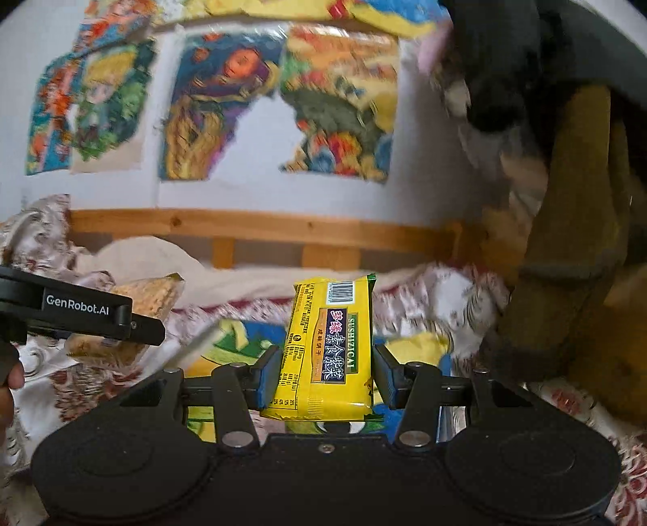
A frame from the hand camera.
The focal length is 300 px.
Q: Along the viewing direction, how far away is the spot at pixel (153,177)? Give it in centimeters. No need to be exact. Use a full sentence.
A: Looking through the camera, the spot at pixel (153,177) is about 60 cm away.
Q: Given the spot at pixel (578,202) and the spot at pixel (535,391), return the one closer to the camera. Use a full sentence.
A: When the spot at pixel (578,202) and the spot at pixel (535,391) are compared by distance to the camera, the closer is the spot at pixel (578,202).
Q: how much farther is the spot at pixel (481,135) compared to the spot at pixel (537,253)
Give it in centimeters. No need to be exact. Use a full sentence.
A: In this image, the spot at pixel (481,135) is behind the spot at pixel (537,253) by roughly 17 cm.
Q: The spot at pixel (549,370) closer than 50 cm to the lens?
A: Yes.
Q: Estimate how far from the lens the spot at pixel (343,101) is. Give it in centimeters. No need to be exact. Use a full sentence.
A: The spot at pixel (343,101) has a depth from the camera of 58 cm.
